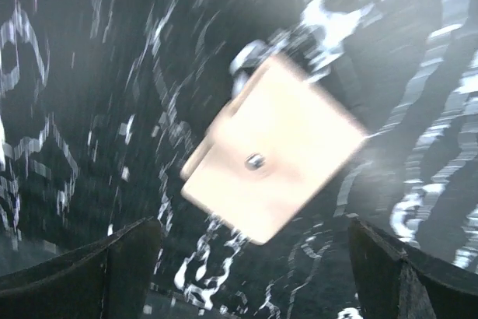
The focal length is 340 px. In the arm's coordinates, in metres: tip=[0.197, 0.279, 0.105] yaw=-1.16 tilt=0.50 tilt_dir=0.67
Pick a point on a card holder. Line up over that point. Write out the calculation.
Card holder: pixel (284, 137)
Where the gripper would land: (272, 168)
Error right in the image ≈ 0.007 m
Error up in the image ≈ 0.021 m
Image right, in the arm's axes = (cos(yaw), sin(yaw)) = (cos(-1.16), sin(-1.16)) = (0.399, -0.917)
Image up, in the arm's axes = (-sin(yaw), cos(yaw)) = (0.917, 0.399)
Move = error right × image right + error up × image up = 0.007 × (0.399, -0.917) + 0.021 × (0.917, 0.399) = (0.022, 0.002) m
New position = tip + move = (0.197, 0.279) + (0.022, 0.002) = (0.219, 0.281) m
Distance to move = √(0.022² + 0.002²) = 0.022 m
Already lined up (within 0.02 m)? 0.022 ≥ 0.02, so no
